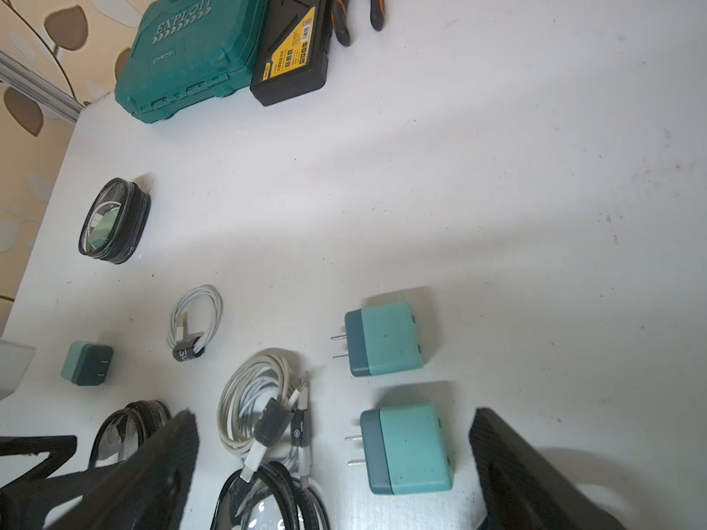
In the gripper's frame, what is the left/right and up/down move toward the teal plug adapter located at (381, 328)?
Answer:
3.4 cm to the right; 3.8 cm down
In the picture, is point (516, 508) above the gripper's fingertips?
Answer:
no
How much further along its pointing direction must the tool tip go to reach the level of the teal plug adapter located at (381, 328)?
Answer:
about 9.4 cm
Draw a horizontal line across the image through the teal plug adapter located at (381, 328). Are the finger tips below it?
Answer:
yes
